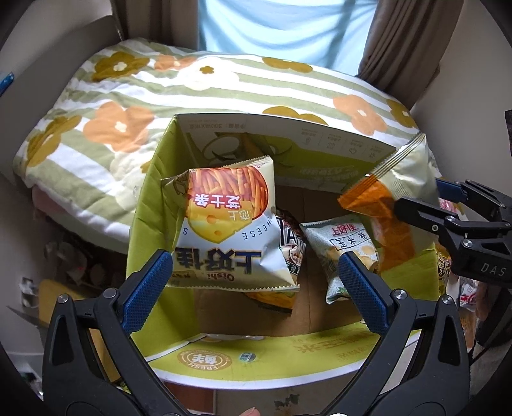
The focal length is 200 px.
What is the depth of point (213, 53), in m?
0.840
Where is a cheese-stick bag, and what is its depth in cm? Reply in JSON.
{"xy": [224, 243], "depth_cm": 13.1}
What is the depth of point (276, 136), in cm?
23.0
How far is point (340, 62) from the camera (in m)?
1.014
